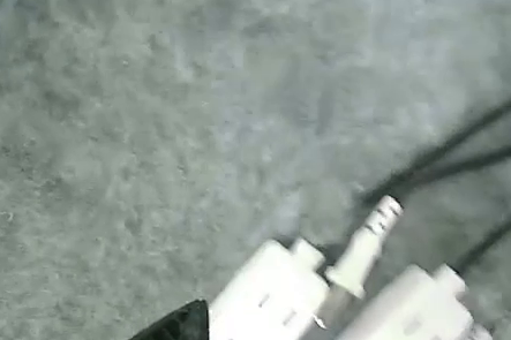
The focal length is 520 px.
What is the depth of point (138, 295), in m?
0.201
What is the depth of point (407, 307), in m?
0.193
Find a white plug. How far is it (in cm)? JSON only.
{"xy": [365, 249], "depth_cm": 19.6}
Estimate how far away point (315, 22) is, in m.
0.179
